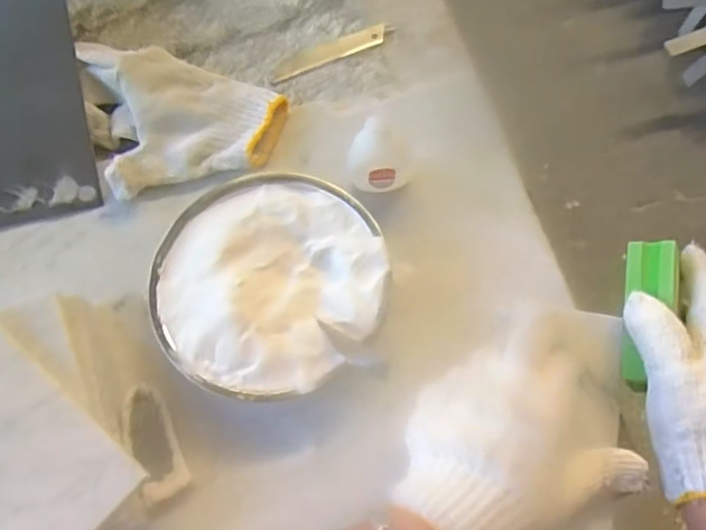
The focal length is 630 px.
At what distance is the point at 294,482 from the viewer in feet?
1.288

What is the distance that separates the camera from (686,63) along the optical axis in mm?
1320

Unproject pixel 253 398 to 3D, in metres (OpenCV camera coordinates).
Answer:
(-0.058, 0.079, 0.375)

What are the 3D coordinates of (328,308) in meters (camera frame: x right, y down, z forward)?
(-0.014, 0.027, 0.391)

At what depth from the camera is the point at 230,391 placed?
1.236 ft

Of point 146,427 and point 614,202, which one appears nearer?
point 146,427

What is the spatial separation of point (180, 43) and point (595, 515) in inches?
18.04

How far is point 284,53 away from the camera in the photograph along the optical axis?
51.3cm

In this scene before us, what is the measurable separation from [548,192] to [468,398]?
1.021 m

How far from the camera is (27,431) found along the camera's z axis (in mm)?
368

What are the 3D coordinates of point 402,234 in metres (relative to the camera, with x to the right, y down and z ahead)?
(0.036, -0.021, 0.446)

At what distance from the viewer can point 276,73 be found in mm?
506

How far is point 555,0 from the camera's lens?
1377 millimetres

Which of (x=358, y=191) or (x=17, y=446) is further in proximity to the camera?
(x=358, y=191)

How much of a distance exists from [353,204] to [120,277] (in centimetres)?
17.0

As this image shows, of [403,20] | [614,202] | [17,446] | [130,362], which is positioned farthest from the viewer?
[614,202]

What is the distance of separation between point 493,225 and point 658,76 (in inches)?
44.91

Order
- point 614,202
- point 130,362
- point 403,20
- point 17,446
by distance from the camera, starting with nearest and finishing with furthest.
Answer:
point 17,446, point 130,362, point 403,20, point 614,202

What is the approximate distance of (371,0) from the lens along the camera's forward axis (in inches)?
20.81

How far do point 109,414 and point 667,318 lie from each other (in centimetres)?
34.4

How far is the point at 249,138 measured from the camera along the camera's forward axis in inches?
18.07

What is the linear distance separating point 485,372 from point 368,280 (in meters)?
0.094

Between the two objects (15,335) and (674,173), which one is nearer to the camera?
(15,335)
